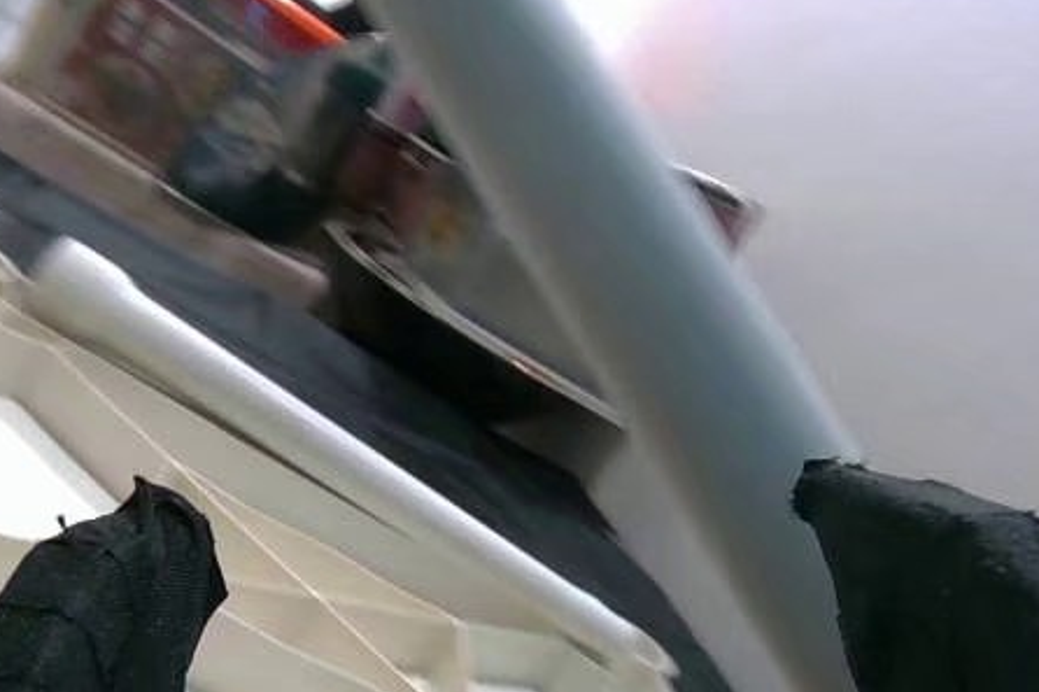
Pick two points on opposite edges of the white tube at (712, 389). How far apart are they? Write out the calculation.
Real span ≈ 2.6 cm
Endpoints: (631, 432), (792, 347)
Apparent span = √((792 − 631)² + (432 − 347)²) = 182 px
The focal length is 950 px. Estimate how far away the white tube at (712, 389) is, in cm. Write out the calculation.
Depth = focal length × real span ÷ apparent span = 950 × 2.6 ÷ 182 = 13.6 cm
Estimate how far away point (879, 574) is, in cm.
8.9
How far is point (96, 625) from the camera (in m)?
0.073
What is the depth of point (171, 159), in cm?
110.2
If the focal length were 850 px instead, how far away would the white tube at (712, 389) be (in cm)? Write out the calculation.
Depth = focal length × real span ÷ apparent span = 850 × 2.6 ÷ 182 = 12.1 cm
